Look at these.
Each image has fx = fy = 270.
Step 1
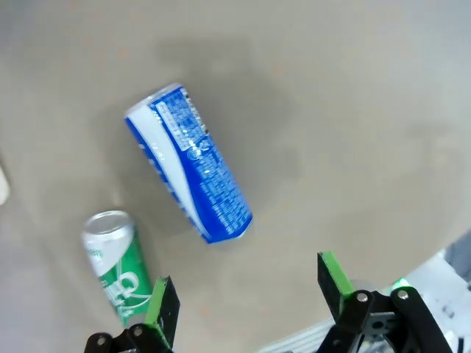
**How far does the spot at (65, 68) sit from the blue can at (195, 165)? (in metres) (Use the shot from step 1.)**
About 0.138 m.

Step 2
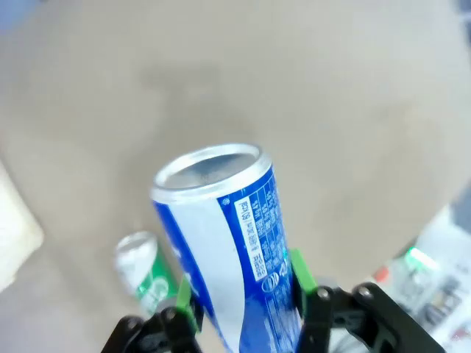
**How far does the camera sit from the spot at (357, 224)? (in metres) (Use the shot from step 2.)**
About 0.375 m.

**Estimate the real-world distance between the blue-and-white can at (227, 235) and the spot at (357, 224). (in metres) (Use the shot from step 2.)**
About 0.347 m.

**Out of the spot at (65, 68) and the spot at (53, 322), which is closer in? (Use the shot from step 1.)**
The spot at (65, 68).

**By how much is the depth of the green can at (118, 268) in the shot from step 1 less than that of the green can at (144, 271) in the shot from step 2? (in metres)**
0.047 m.

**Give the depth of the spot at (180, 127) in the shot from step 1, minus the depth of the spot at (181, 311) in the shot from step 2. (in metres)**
0.078 m.

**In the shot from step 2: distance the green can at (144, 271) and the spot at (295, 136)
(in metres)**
About 0.225 m.

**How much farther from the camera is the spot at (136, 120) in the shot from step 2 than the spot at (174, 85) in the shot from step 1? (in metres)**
0.048 m.

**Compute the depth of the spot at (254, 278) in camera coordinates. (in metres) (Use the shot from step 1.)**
About 0.304 m.

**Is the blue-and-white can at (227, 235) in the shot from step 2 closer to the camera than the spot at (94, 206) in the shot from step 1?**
Yes.

